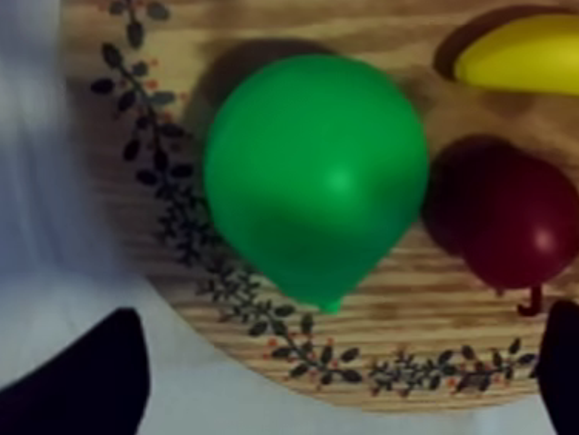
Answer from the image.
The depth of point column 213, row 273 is 22.7 centimetres.
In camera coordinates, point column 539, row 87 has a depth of 19.4 centimetres.
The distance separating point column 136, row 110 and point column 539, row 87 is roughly 14.3 centimetres.
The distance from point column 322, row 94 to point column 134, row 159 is 7.8 centimetres.
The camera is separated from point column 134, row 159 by 21.0 centimetres.
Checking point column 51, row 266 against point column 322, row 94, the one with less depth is point column 322, row 94.
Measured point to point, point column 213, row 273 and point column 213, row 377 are 5.2 centimetres apart.
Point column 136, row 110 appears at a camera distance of 20.4 centimetres.
